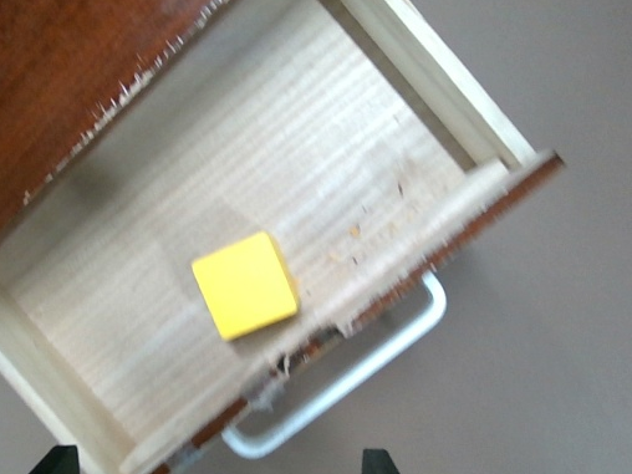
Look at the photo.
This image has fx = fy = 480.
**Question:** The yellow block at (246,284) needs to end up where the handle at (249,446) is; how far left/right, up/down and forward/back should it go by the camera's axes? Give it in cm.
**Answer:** right 0.1 cm, down 10.2 cm, forward 2.9 cm

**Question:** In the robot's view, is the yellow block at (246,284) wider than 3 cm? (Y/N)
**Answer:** Y

